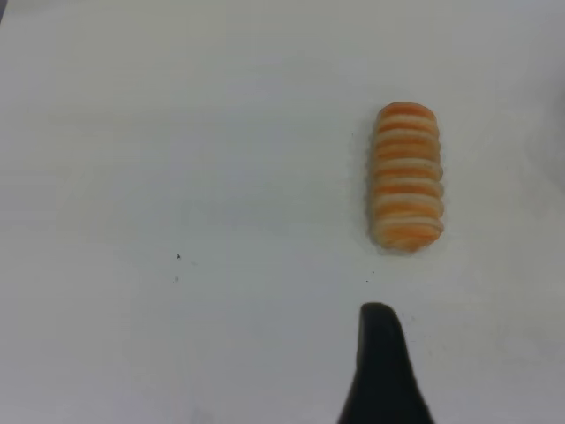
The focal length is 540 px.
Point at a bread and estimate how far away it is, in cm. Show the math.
Position in the image: (406, 177)
Edge pixels: (368, 177), (441, 177)
Apparent size = 441 − 368 = 73 px
Real size ≈ 6.4 cm
Distance = focal length × real size / apparent size = 540 × 6.4 / 73 = 47.3 cm
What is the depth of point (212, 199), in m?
0.491
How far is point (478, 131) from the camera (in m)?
0.541
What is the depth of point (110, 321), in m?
0.440
